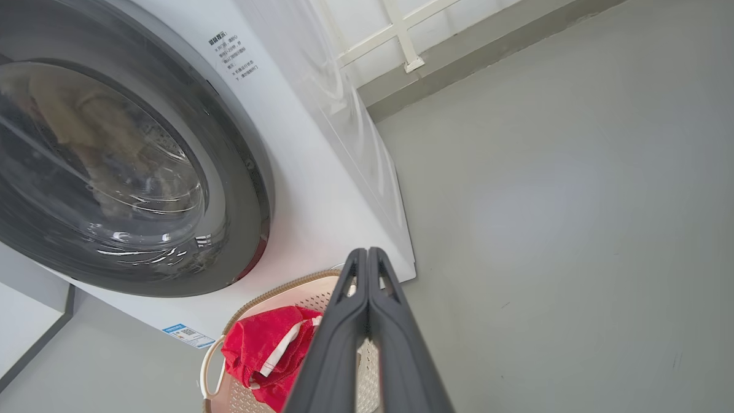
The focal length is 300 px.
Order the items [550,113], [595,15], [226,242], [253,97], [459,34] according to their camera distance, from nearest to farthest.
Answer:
[253,97] < [226,242] < [550,113] < [595,15] < [459,34]

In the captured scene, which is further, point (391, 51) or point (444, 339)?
point (391, 51)

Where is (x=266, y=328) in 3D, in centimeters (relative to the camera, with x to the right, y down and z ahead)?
(-16.4, 20.0, 47.3)

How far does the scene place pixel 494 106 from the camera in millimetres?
946

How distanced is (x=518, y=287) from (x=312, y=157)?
1.316 ft

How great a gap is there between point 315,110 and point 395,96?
867 millimetres

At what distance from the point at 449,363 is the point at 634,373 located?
0.236m

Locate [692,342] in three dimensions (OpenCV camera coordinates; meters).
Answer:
(0.404, 0.166, 0.348)

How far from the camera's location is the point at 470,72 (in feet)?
3.773

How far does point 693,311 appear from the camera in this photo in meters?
0.369

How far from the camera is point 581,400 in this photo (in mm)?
357

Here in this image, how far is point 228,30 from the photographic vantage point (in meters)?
0.316

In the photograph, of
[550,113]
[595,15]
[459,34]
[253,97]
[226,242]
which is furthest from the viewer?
[459,34]

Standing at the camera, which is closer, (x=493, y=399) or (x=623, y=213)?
(x=493, y=399)

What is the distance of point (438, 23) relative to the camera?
1295mm

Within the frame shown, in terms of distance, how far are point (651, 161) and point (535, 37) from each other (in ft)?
2.405

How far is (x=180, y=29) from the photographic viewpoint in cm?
31.3

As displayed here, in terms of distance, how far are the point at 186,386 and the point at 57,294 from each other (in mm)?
1379

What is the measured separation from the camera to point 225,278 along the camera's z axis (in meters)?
0.502

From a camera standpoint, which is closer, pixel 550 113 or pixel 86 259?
pixel 86 259

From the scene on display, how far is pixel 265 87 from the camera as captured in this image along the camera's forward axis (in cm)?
35.0

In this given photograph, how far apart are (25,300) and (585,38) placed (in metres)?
2.564

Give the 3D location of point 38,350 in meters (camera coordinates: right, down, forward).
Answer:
(-1.737, 0.749, 1.391)
